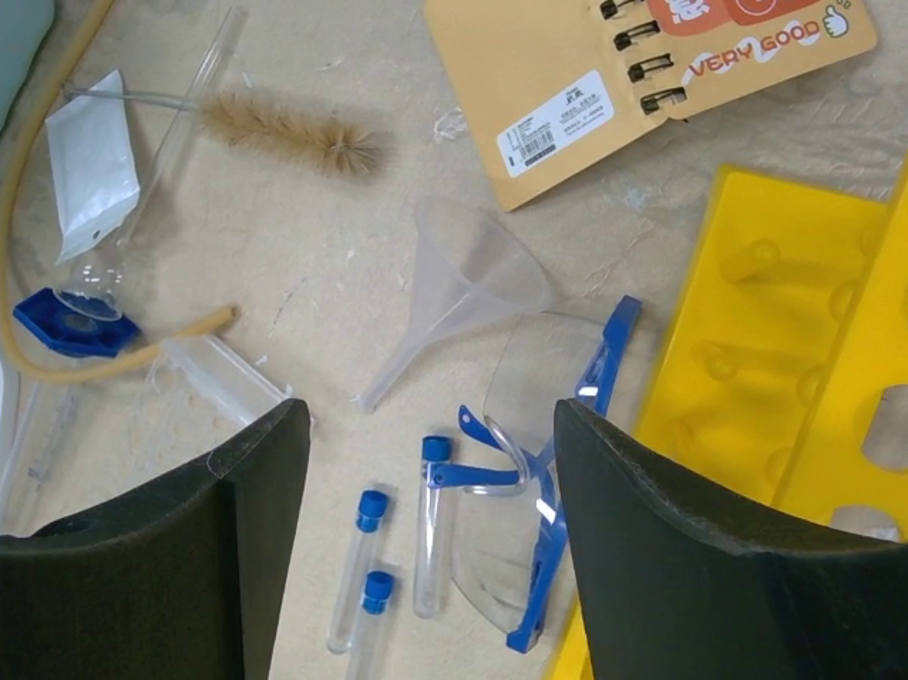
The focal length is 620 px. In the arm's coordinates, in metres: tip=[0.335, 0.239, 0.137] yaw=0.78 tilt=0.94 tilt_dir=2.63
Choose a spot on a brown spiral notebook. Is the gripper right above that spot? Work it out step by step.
Brown spiral notebook: at (619, 68)
Spot straight below the gripper: (532, 381)
Gap right in the image ≈ 0.038 m
Gap up in the image ≈ 0.116 m
Image right, in the arm's axes = (cos(yaw), sin(yaw)) = (cos(0.78), sin(0.78)) = (0.711, 0.703)
Image up, in the arm's axes = (-sin(yaw), cos(yaw)) = (-0.703, 0.711)
Move = gap right × image right + gap up × image up = 0.038 × (0.711, 0.703) + 0.116 × (-0.703, 0.711) = (-0.055, 0.109) m
Target = tip + move = (0.335, 0.239) + (-0.055, 0.109) = (0.280, 0.348) m
Distance to move = √((-0.055)² + 0.109²) = 0.122 m
Lined up (within 0.02 m)? 0.122 ≥ 0.02, so no
